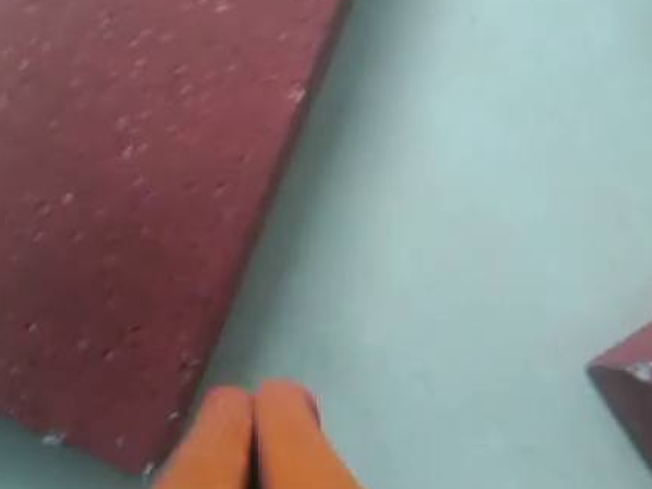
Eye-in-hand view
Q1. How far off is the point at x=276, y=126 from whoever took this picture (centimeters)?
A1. 23.7

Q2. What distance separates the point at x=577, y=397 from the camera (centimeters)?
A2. 28.3

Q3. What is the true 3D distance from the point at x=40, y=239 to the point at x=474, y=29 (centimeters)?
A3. 18.1

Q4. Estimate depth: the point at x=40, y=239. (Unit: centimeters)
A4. 22.7

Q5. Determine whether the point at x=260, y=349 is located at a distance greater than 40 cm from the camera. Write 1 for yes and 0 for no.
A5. 0

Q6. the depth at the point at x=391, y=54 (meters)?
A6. 0.297

